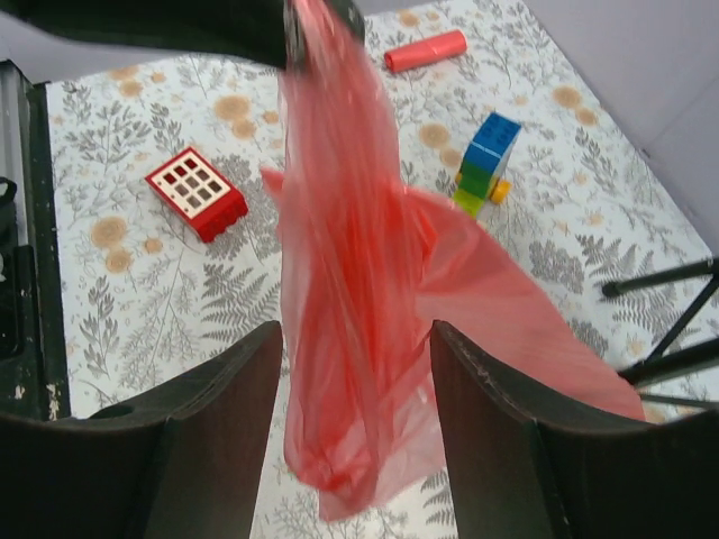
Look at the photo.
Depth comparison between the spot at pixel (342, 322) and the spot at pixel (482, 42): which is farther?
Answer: the spot at pixel (482, 42)
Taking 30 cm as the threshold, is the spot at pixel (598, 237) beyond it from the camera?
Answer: yes
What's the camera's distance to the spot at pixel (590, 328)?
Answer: 46.1 cm
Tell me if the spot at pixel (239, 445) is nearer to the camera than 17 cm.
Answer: yes
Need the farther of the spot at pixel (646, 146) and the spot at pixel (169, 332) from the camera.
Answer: the spot at pixel (646, 146)
